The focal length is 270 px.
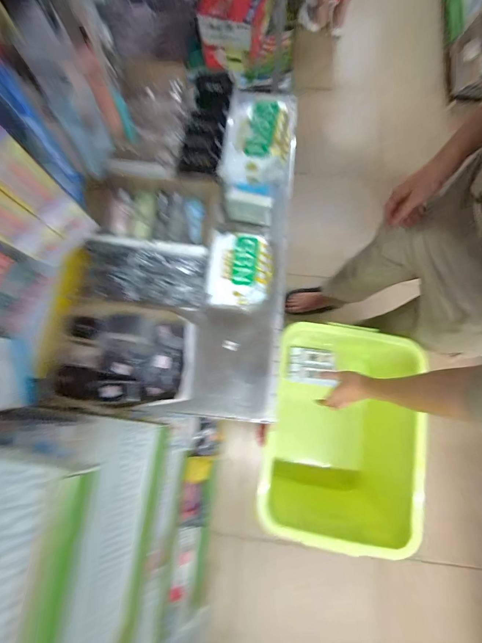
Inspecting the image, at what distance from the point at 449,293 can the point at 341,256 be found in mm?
915

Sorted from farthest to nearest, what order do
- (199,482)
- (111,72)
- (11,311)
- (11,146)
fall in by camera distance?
(199,482)
(111,72)
(11,311)
(11,146)

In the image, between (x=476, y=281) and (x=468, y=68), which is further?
(x=468, y=68)

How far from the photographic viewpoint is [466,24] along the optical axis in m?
1.461

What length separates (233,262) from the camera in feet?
1.761

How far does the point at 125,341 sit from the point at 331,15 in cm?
243.3

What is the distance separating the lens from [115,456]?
51.9cm

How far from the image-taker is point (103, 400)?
1.705 feet

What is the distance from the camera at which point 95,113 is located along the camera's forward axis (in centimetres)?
50.8

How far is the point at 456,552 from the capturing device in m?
1.109

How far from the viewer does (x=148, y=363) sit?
52.6 centimetres

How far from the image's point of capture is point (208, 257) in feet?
1.889

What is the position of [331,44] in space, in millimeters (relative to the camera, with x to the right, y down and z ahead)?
(609, -1869, 1831)

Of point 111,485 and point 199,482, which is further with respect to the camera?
point 199,482

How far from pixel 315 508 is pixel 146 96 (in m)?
1.169

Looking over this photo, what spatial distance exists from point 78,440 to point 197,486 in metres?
0.696

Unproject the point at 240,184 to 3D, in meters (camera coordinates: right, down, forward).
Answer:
(0.000, -0.291, 0.574)

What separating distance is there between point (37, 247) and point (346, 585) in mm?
1925

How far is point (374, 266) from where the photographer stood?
29.84 inches

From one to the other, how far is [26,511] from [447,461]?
5.199 feet

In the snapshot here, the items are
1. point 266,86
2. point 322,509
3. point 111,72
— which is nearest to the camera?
point 111,72

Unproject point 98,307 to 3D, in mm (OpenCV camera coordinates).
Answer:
(-295, -28, 559)
